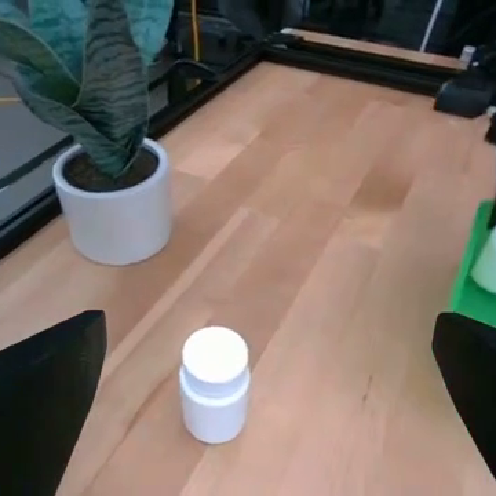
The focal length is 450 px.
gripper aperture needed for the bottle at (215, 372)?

4 cm

